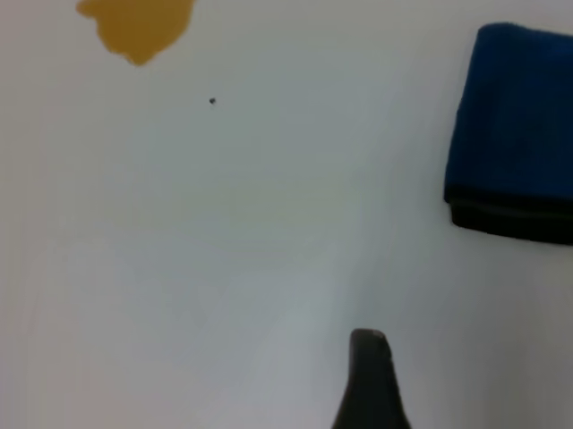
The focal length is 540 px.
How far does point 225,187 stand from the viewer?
0.34 metres

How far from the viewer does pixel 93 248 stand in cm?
34.7

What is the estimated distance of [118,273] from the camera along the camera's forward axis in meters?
0.34

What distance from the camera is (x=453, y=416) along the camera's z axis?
306 mm

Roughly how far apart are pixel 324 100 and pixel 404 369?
0.560ft

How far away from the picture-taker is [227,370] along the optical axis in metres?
0.33

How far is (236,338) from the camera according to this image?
1.074 ft

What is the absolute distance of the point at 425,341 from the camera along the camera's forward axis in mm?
314

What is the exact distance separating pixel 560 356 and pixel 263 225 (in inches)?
7.23

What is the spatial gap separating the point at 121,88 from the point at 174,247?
0.373ft

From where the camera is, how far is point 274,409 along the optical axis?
31.8cm

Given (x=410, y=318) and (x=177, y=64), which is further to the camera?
(x=177, y=64)

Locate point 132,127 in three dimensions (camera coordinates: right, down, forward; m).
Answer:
(-0.098, -0.060, 0.358)

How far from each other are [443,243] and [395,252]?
0.03 m

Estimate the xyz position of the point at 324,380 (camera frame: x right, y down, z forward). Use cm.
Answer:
(2.5, 9.4, 31.7)

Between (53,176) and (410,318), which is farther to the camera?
(53,176)

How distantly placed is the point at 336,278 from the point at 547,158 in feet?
0.45

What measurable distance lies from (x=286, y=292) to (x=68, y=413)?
0.15m

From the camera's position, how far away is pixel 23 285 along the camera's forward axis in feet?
1.15

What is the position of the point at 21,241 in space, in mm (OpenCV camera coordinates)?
(-167, 15, 354)
